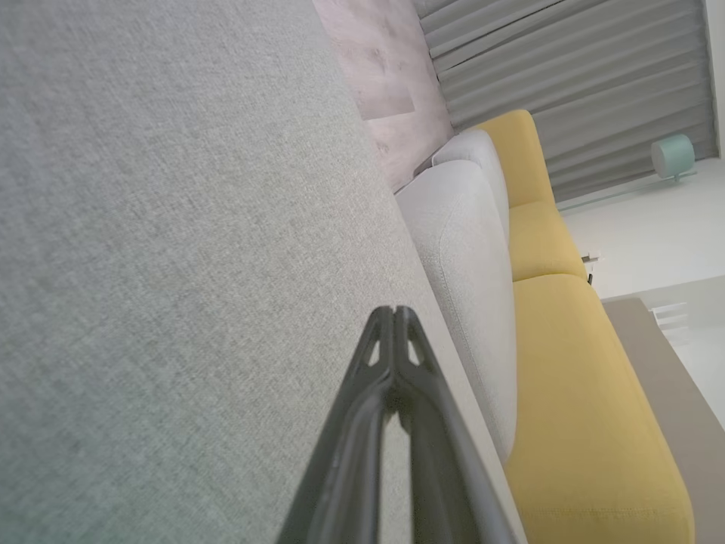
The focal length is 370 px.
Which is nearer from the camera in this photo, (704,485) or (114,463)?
(114,463)

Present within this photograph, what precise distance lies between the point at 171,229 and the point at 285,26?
7.57 inches

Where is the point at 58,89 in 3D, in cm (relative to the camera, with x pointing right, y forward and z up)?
(-9.1, 11.5, 5.5)

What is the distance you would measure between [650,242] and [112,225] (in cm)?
265.0

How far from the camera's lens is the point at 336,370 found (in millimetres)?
193

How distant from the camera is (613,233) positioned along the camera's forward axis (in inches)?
93.11

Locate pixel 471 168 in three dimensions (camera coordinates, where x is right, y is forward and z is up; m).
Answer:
(0.406, 1.363, 0.384)

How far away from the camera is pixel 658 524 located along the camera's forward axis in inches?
25.27

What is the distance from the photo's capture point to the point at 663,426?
1059 millimetres

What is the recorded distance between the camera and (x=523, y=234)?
208.7cm

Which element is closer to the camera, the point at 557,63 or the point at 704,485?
the point at 704,485

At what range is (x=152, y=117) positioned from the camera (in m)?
0.141

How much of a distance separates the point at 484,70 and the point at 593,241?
1775 millimetres

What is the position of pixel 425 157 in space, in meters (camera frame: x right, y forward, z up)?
(0.366, 2.144, 0.662)

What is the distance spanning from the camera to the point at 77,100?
11.9 cm

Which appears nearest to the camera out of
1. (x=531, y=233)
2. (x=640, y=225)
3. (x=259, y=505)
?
(x=259, y=505)

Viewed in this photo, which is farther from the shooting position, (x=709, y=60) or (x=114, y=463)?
(x=709, y=60)

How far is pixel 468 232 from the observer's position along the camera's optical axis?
817mm

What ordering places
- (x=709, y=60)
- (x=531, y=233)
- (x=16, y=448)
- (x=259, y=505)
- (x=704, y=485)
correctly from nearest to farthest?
(x=16, y=448), (x=259, y=505), (x=704, y=485), (x=531, y=233), (x=709, y=60)

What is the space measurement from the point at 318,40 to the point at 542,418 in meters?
0.970

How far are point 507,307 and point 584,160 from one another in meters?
2.825

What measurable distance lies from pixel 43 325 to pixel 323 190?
0.525 feet

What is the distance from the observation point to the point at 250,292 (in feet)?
0.521
